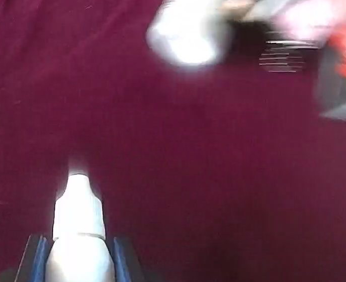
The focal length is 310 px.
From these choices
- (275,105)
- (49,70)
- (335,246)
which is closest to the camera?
(335,246)

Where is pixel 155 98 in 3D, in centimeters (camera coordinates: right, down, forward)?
(-1.0, -2.4, 17.5)

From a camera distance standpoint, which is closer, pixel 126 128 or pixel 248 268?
pixel 248 268

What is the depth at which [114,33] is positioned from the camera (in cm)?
20.4

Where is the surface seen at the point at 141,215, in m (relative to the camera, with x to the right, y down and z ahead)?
(-0.015, 0.037, 0.149)

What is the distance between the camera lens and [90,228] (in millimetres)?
107

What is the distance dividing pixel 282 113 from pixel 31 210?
0.150 metres

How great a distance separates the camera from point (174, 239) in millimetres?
141

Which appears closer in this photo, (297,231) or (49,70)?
(297,231)

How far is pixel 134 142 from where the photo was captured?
0.166 metres

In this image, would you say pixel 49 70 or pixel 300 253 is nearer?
pixel 300 253

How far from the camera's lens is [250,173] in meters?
0.147

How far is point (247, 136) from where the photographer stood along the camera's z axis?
0.155m

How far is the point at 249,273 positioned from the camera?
0.418 ft

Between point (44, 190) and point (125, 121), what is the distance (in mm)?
62

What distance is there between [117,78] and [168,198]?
0.082 m

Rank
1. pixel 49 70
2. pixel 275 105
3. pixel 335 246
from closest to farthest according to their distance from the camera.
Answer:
1. pixel 335 246
2. pixel 275 105
3. pixel 49 70

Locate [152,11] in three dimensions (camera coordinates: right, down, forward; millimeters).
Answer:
(-10, -91, 206)

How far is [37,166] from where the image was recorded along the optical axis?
173mm

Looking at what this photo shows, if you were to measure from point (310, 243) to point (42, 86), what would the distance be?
7.49 inches

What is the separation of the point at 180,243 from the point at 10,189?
111 millimetres

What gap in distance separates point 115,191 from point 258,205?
2.86 inches

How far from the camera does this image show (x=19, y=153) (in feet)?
0.589
